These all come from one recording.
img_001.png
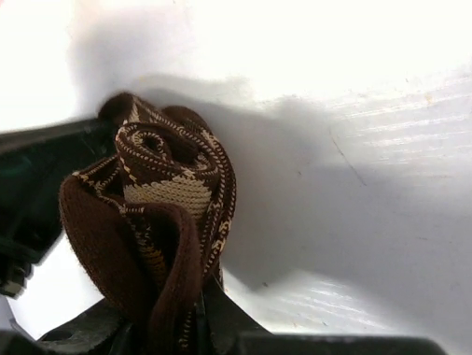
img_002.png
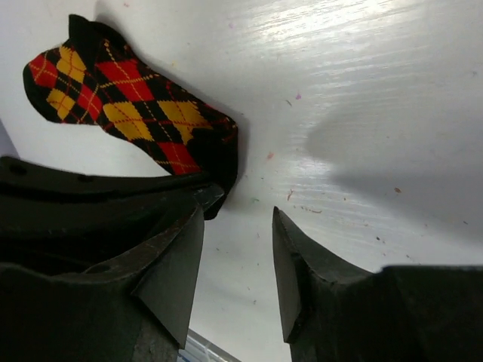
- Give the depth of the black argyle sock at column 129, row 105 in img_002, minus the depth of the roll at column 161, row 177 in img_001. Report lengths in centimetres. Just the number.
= 12.4
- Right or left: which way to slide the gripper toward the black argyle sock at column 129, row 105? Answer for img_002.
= left
